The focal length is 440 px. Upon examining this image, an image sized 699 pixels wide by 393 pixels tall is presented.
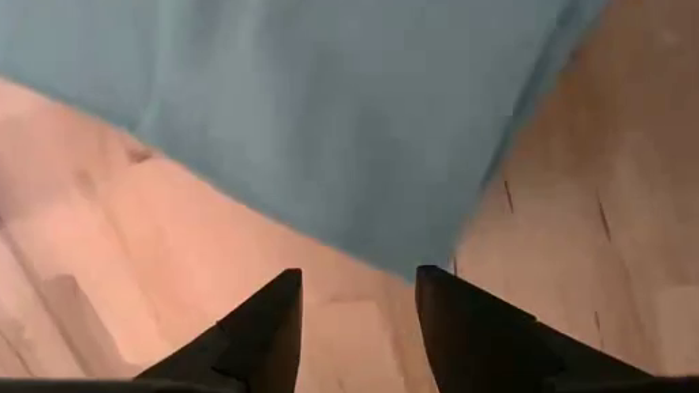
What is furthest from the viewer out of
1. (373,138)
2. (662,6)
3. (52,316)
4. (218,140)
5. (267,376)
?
(52,316)

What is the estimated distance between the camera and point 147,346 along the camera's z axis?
23.9 centimetres

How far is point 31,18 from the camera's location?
167mm

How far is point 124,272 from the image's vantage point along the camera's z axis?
0.713 ft

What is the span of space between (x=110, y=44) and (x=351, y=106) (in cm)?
9.6

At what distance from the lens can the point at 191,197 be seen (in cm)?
17.8

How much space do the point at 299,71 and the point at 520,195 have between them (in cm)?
7.6

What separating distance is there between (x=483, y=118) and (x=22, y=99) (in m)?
0.196

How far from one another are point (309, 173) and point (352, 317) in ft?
0.204

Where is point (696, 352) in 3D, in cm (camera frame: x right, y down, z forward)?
(10.1, 4.6, 13.3)

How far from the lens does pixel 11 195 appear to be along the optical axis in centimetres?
22.4

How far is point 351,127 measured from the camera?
14.0 cm

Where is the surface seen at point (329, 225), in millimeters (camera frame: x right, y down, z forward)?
(-7, 10, 159)

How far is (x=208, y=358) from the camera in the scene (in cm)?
5.9

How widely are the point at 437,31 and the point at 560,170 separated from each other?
0.166ft

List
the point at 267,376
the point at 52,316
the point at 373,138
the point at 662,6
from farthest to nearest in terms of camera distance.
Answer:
the point at 52,316, the point at 373,138, the point at 662,6, the point at 267,376

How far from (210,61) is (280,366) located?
0.362 feet

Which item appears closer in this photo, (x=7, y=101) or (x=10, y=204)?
(x=7, y=101)

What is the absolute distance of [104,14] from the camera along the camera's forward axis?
154mm

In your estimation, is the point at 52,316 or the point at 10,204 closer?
the point at 10,204

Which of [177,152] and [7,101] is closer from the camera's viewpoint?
[177,152]

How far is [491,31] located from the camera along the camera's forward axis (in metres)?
0.116

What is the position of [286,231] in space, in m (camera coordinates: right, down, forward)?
(-0.025, 0.014, 0.168)
